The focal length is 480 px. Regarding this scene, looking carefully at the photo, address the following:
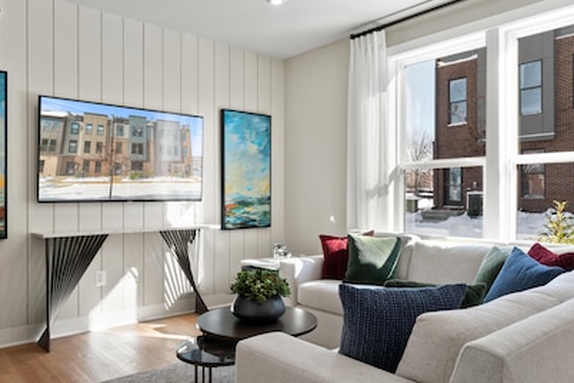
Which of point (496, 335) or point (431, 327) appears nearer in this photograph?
point (496, 335)

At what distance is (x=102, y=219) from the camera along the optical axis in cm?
402

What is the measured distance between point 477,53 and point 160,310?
351 centimetres

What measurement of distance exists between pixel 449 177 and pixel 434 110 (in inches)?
23.5

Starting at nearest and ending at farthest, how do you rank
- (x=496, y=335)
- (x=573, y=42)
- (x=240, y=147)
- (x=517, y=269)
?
(x=496, y=335) → (x=517, y=269) → (x=573, y=42) → (x=240, y=147)

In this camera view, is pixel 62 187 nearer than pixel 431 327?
No

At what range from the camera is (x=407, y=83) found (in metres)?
4.32

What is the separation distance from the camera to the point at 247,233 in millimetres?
5065

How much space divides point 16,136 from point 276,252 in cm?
254

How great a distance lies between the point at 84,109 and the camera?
3.89 metres

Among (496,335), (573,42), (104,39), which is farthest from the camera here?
(104,39)

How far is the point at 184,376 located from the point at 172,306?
1.59 meters

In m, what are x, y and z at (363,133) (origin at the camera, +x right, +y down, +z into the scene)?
(0.70, -0.53, 4.39)

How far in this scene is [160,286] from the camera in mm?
4389

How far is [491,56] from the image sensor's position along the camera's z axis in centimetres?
361

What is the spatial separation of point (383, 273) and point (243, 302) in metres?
1.36

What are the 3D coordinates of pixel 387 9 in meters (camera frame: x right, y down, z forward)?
(0.84, -1.52, 4.01)

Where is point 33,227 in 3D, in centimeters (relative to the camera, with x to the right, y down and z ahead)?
(-196, 28, 367)

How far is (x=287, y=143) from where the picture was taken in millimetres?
5348

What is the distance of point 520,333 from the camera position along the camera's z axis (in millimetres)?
1059

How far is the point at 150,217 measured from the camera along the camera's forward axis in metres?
4.32

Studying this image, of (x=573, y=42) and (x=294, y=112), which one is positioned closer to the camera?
(x=573, y=42)

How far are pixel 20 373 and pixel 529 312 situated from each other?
3.00m
